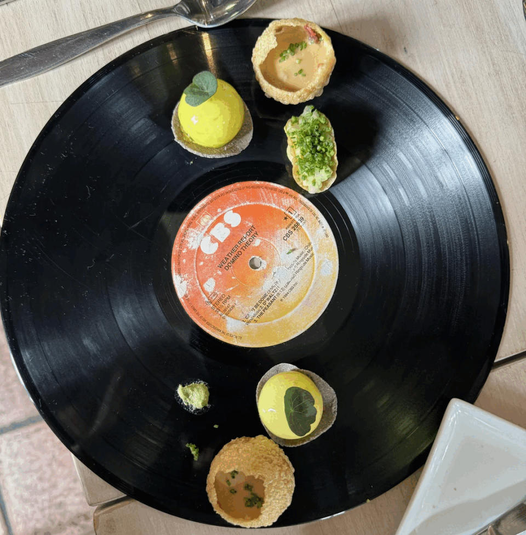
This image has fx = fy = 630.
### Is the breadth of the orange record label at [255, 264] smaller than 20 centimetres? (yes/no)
Yes

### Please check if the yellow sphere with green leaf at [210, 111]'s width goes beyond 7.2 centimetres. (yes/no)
No

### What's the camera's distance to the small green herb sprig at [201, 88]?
35.0 centimetres

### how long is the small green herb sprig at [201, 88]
2.1 centimetres

